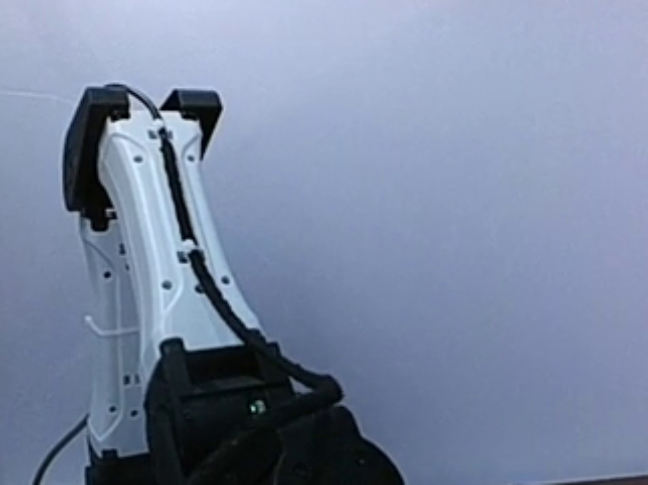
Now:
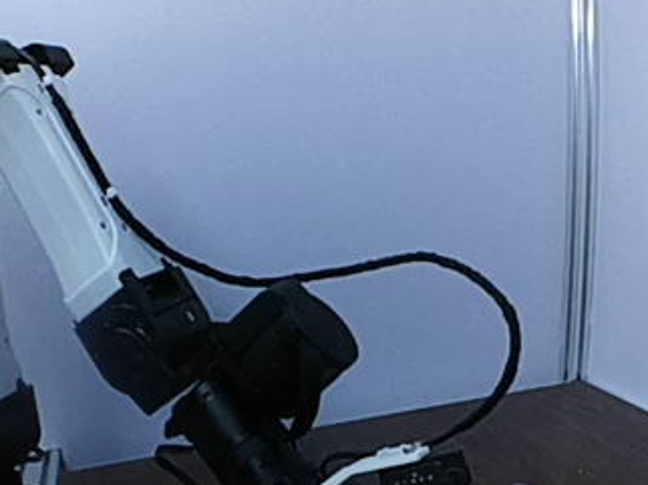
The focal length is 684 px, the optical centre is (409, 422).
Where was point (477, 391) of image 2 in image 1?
[600, 472]
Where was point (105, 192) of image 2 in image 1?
moved
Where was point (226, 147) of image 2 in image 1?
[385, 214]
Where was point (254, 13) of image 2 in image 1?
[419, 84]
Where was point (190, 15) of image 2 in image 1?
[357, 81]
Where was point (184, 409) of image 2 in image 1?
moved
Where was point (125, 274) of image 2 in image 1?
moved
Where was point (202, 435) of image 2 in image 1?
moved
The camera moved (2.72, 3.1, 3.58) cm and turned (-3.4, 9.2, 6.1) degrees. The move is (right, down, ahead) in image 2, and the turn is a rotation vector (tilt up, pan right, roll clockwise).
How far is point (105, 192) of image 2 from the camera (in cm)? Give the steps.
In image 1: it moved, so can't triangulate
Estimated depth ≈ 39.3 cm
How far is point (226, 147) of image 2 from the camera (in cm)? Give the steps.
In image 1: (385, 214)
Lens distortion: too large to triangulate
Estimated depth ≈ 69.8 cm
